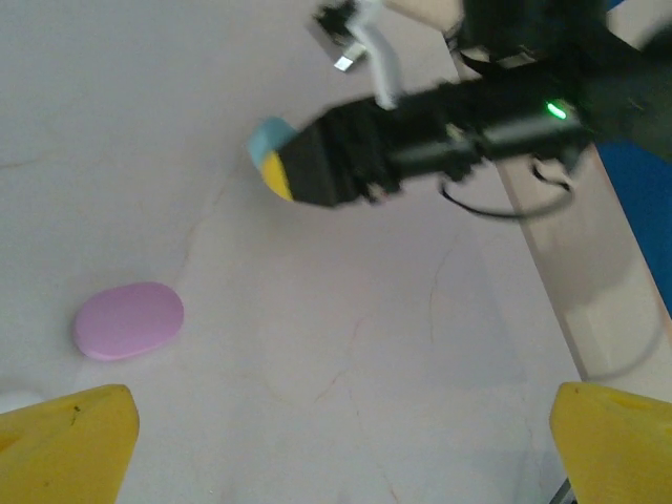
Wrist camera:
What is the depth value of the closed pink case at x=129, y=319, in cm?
It's 23.6 centimeters away.
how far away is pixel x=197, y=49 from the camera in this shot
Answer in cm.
Close to 36.9 centimeters.
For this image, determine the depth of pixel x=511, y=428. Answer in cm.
Approximately 47.5 centimeters.
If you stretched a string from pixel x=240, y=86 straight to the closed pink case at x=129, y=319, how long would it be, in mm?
Looks like 247 millimeters.
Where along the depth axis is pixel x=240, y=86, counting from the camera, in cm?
It's about 38.6 centimeters away.
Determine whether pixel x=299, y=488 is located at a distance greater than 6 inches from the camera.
yes
